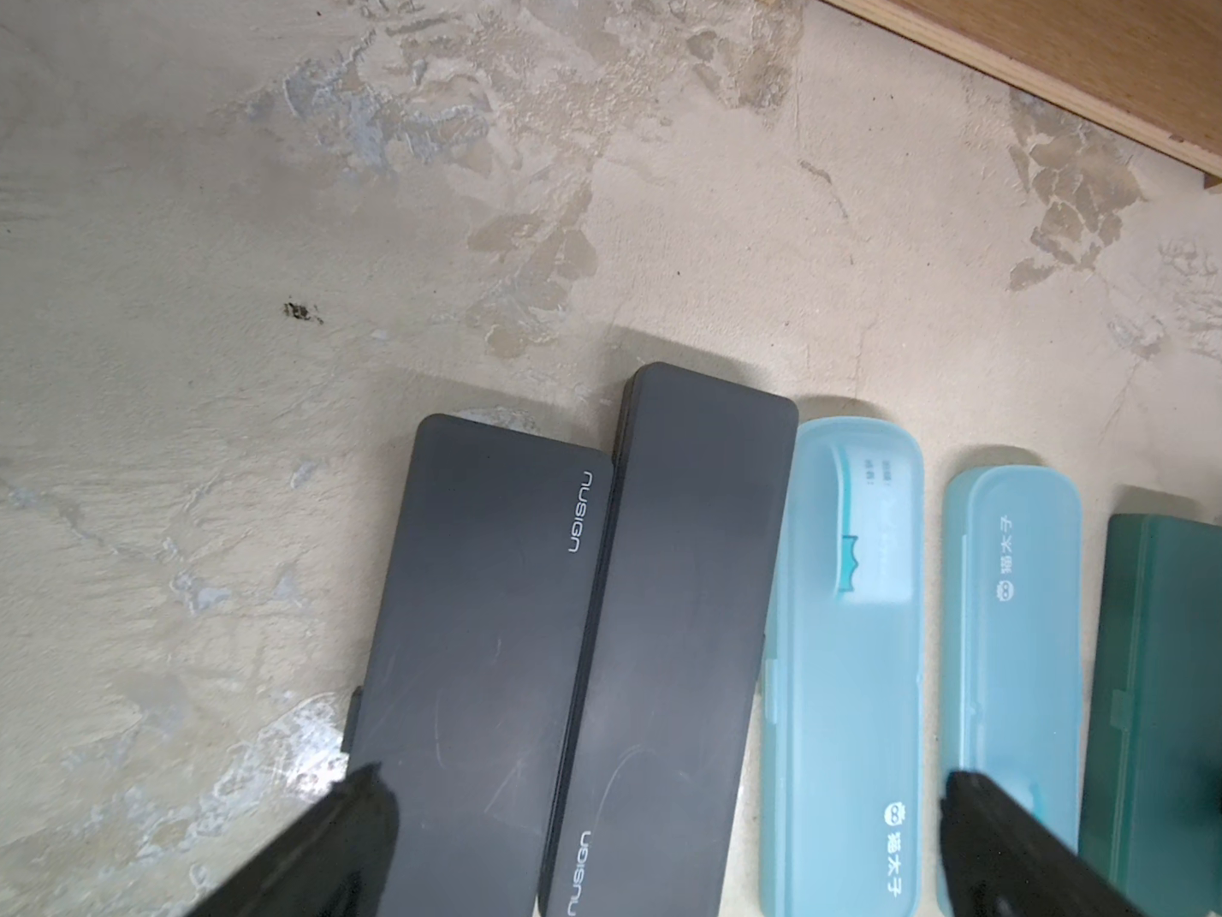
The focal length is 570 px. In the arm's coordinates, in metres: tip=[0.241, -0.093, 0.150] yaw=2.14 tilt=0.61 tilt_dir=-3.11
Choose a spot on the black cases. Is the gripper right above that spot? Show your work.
Black cases: pixel (483, 644)
Spot straight below the gripper: (564, 645)
Offset right in the image ≈ -0.027 m
Offset up in the image ≈ 0.003 m
Image right, in the arm's axes = (cos(yaw), sin(yaw)) = (cos(2.14), sin(2.14)) = (-0.539, 0.842)
Image up, in the arm's axes = (-sin(yaw), cos(yaw)) = (-0.842, -0.539)
Move = offset right × image right + offset up × image up = -0.027 × (-0.539, 0.842) + 0.003 × (-0.842, -0.539) = (0.012, -0.024) m
New position = tip + move = (0.241, -0.093) + (0.012, -0.024) = (0.253, -0.117) m
Length of the move = √(0.012² + (-0.024)²) = 0.027 m
Lined up (within 0.02 m)? 0.027 ≥ 0.02, so no
